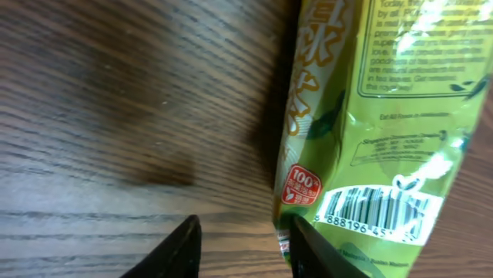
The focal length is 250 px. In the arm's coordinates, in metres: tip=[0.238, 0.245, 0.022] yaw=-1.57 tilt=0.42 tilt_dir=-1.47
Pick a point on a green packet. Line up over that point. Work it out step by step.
Green packet: pixel (393, 66)
Spot straight below the gripper: (218, 188)
Error right in the picture: about 0.051 m
Error up in the picture: about 0.059 m
Picture right, in the arm's axes = (cos(yaw), sin(yaw)) = (cos(-1.57), sin(-1.57)) = (0.001, -1.000)
Picture up, in the arm's axes = (-sin(yaw), cos(yaw)) = (1.000, 0.001)
Move = error right * picture right + error up * picture up = 0.051 * (0.001, -1.000) + 0.059 * (1.000, 0.001) = (0.059, -0.051) m
New position = tip + move = (0.238, 0.245) + (0.059, -0.051) = (0.297, 0.194) m
Length of the move = sqrt(0.059^2 + (-0.051)^2) = 0.078 m
Lined up to begin with (within 0.02 m)? 0.078 >= 0.02, so no
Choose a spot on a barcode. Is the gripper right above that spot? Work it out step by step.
Barcode: pixel (390, 213)
Spot straight below the gripper: (218, 188)
Error right in the picture: about 0.058 m
Error up in the picture: about 0.002 m
Picture right, in the arm's axes = (cos(yaw), sin(yaw)) = (cos(-1.57), sin(-1.57)) = (0.001, -1.000)
Picture up, in the arm's axes = (-sin(yaw), cos(yaw)) = (1.000, 0.001)
Move = error right * picture right + error up * picture up = 0.058 * (0.001, -1.000) + 0.002 * (1.000, 0.001) = (0.002, -0.058) m
New position = tip + move = (0.238, 0.245) + (0.002, -0.058) = (0.240, 0.187) m
Length of the move = sqrt(0.002^2 + (-0.058)^2) = 0.058 m
Lined up (within 0.02 m)? 0.058 >= 0.02, so no
